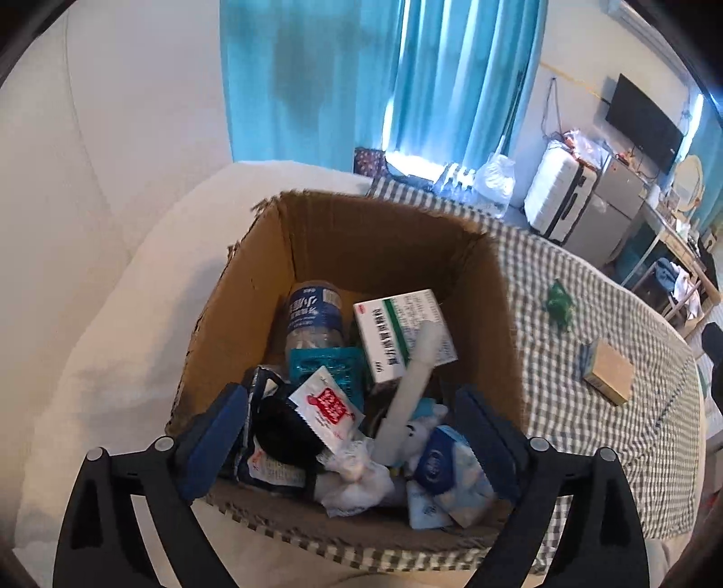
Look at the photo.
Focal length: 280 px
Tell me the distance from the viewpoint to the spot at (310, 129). It's roughly 32.6 inches from the lens.
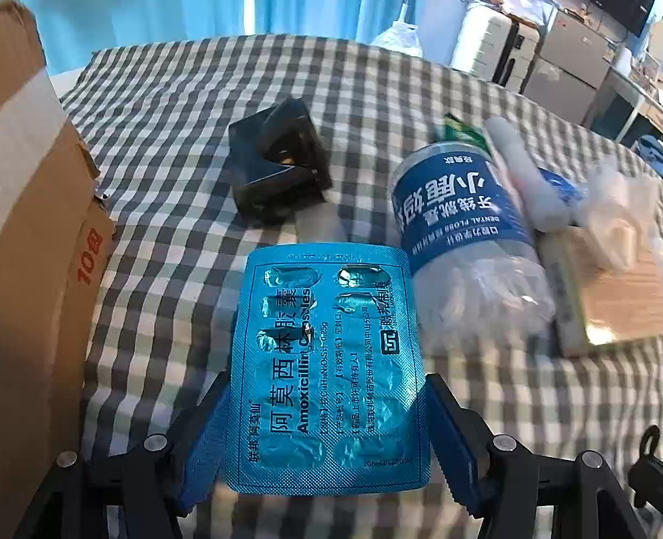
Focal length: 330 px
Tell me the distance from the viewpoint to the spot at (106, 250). It's roughly 5.9 inches from the lens.
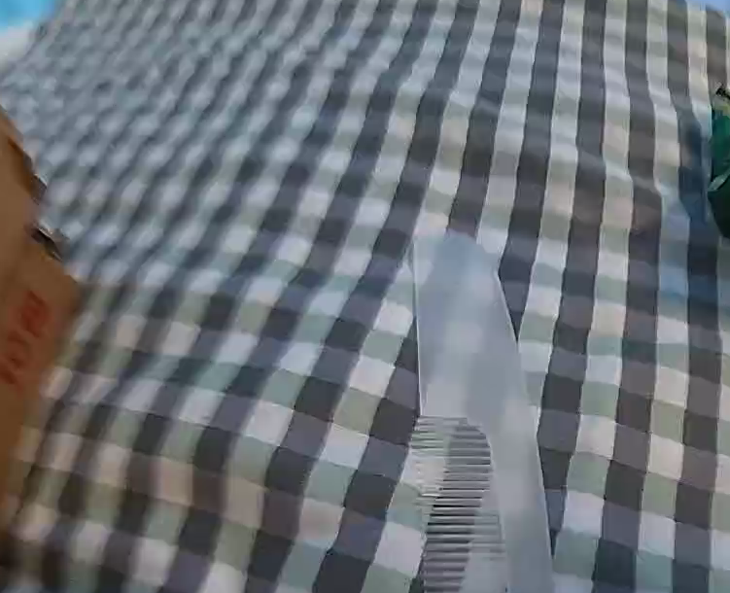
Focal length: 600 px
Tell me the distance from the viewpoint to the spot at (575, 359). It's roughly 5.6 inches from the lens.
